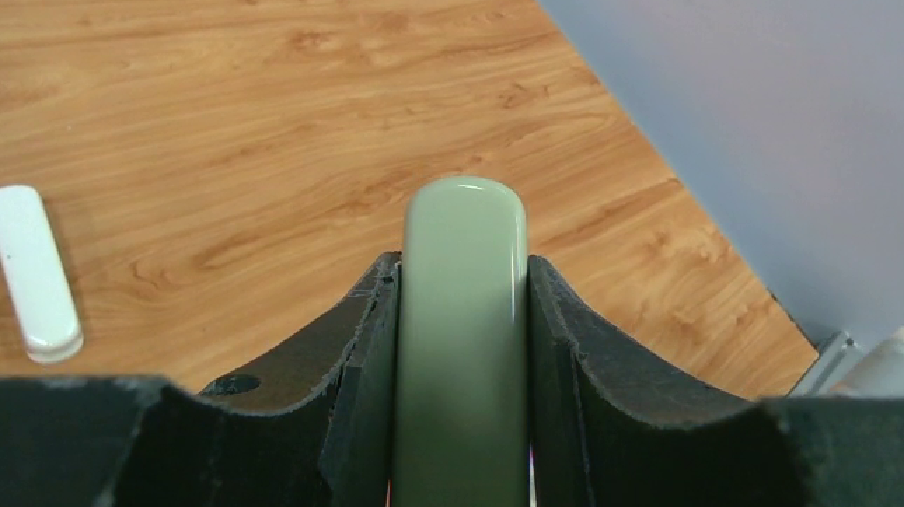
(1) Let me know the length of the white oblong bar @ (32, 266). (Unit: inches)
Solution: 4.3 in
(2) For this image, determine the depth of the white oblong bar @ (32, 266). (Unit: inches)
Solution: 13.8 in
